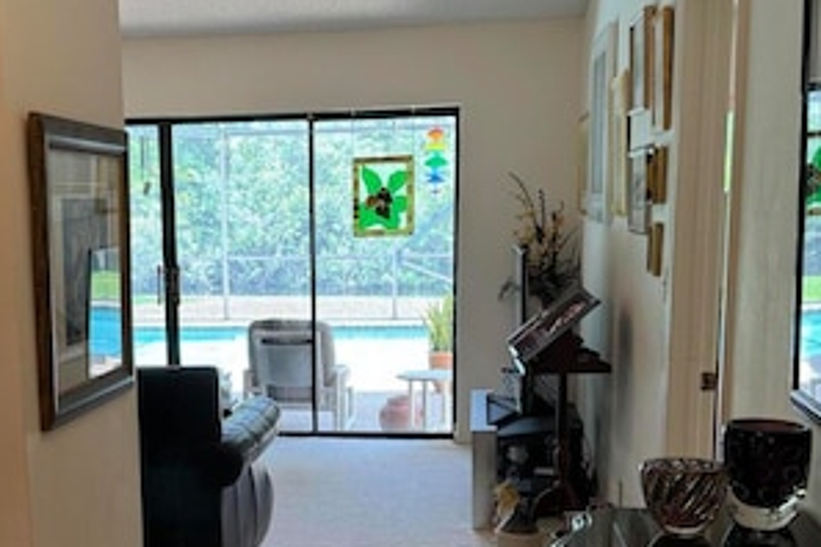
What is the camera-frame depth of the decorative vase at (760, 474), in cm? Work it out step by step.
Edges: (766, 417), (766, 532)
Actual size parallel to the image plane ≈ 16.3 cm
Size in pixels = 532 - 417 = 115 px
Focal length ≈ 1240 px
Distance = focal length · actual size / size in pixels = 1240 · 16.3 / 115 = 175.8 cm
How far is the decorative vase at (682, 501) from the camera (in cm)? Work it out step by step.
Edges: (641, 494), (725, 494)
Actual size parallel to the image plane ≈ 12.7 cm
Size in pixels = 725 - 641 = 84 px
Distance = focal length · actual size / size in pixels = 1240 · 12.7 / 84 = 187.5 cm
